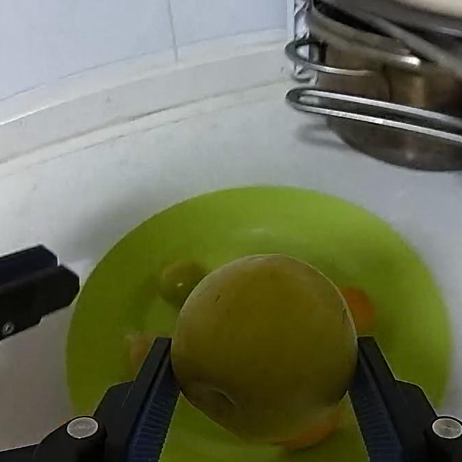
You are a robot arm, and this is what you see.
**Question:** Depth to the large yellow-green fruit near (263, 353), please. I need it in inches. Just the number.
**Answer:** 3.7

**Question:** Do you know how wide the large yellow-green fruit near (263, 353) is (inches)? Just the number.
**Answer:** 1.9

